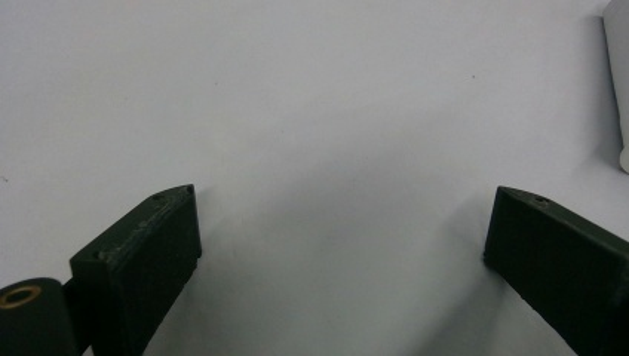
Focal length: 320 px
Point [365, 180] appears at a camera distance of 11.1 cm.
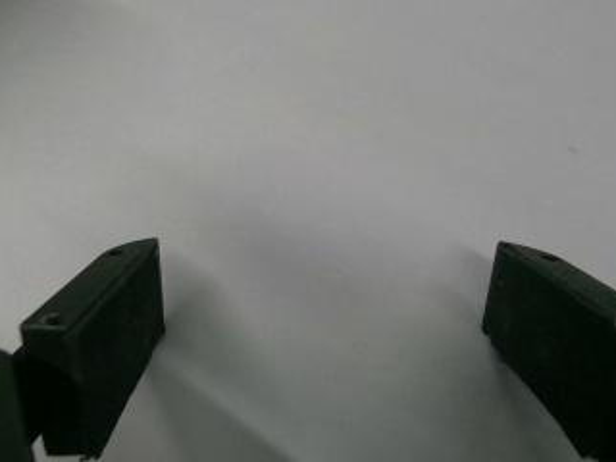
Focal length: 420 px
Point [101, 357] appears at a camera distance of 6.2 cm.
